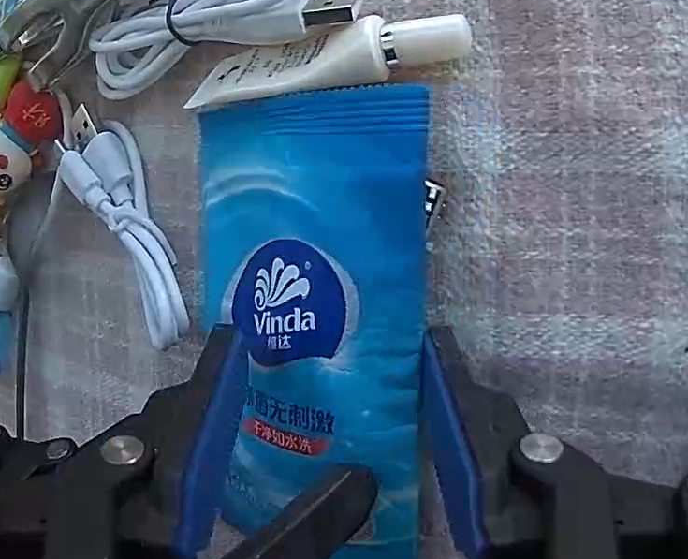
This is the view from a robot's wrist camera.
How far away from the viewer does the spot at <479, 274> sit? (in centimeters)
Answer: Roughly 12 centimeters.
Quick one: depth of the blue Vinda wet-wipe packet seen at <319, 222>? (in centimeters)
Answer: Roughly 12 centimeters.
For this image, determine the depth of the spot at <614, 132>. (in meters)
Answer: Roughly 0.11 meters.
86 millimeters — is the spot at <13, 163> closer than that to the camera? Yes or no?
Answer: No.
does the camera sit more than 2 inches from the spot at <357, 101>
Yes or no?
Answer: Yes.
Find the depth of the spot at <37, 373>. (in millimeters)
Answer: Roughly 196 millimeters.
